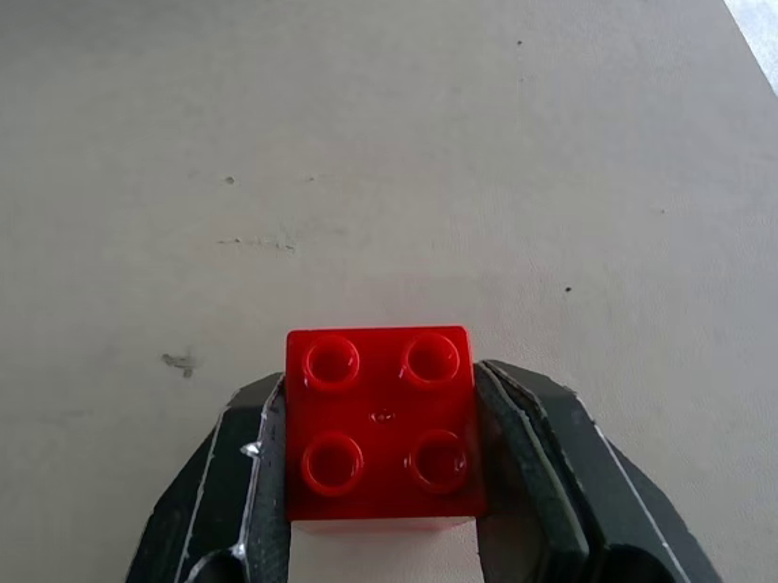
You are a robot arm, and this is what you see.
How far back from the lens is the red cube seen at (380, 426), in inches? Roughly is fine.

about 3 inches

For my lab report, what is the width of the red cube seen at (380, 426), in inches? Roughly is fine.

about 1 inch

